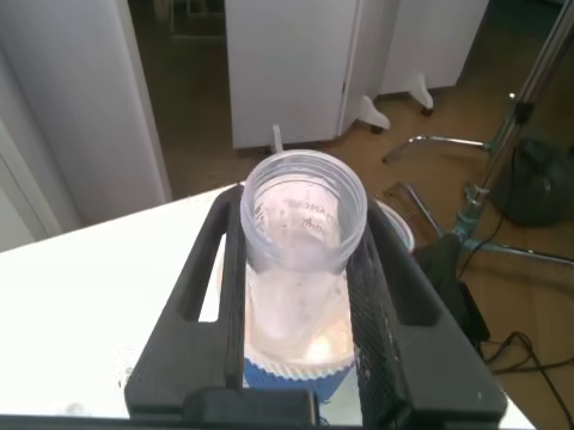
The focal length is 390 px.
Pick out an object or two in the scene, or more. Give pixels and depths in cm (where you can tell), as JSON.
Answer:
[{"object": "clear test tube", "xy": [303, 215]}, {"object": "white blue-banded cup", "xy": [293, 366], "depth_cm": 14.5}]

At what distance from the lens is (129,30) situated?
728mm

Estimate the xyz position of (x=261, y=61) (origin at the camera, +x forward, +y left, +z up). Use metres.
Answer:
(1.221, 0.082, 0.483)

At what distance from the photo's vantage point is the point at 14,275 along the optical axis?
0.850 feet

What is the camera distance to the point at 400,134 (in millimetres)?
1576

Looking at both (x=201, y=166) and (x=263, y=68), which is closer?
(x=263, y=68)

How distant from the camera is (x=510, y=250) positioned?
1043 mm

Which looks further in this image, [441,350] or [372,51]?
[372,51]

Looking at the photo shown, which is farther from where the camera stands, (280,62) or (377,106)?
(377,106)

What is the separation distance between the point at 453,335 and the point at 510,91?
211.5 centimetres

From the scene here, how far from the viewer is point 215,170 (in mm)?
1426

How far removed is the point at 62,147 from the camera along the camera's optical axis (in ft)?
3.130

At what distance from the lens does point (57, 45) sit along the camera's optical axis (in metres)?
0.754

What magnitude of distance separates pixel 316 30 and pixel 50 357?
1.187 m

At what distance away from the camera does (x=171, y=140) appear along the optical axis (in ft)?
5.032

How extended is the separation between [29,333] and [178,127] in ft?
4.809

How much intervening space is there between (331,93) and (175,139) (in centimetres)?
64.2

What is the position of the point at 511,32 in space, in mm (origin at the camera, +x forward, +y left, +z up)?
(2290, -1273, 1038)
